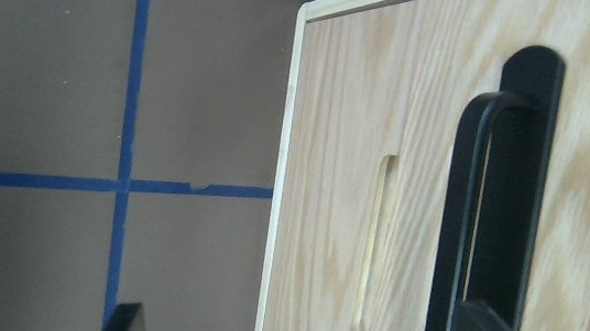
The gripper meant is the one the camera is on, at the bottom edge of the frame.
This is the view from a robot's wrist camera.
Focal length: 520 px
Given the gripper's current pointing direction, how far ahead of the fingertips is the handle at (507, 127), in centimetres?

7.8 centimetres

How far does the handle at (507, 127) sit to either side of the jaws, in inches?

Right by 3.7 inches

